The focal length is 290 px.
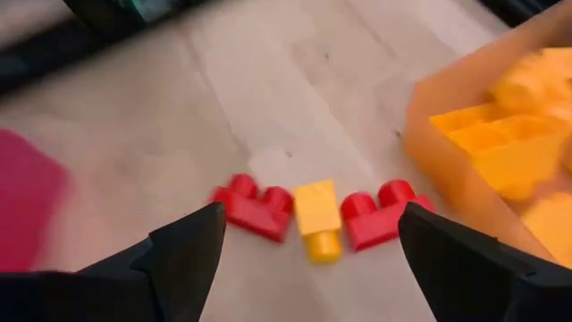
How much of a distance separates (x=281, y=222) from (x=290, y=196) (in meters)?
0.027

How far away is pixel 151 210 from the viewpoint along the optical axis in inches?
11.28

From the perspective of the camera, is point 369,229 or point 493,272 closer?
point 493,272

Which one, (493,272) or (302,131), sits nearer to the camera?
(493,272)

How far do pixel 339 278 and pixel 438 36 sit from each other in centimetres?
28.4

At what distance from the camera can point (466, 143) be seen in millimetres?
216

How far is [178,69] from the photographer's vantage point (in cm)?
35.3

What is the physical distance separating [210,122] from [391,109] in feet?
0.633

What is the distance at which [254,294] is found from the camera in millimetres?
245

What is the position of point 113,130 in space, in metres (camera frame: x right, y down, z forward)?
(-0.198, -0.037, 0.330)

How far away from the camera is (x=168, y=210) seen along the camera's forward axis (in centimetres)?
28.4

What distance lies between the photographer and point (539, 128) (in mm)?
219

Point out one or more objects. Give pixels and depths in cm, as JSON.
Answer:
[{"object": "yellow brick", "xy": [316, 217], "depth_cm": 23.7}, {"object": "red brick", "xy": [253, 206], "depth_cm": 25.4}]

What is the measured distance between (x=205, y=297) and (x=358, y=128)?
0.786 feet

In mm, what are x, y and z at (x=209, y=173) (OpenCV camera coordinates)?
(-78, 12, 294)

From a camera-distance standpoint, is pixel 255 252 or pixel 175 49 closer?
pixel 255 252

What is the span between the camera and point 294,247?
0.256 meters

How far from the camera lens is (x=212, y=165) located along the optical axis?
0.297 meters
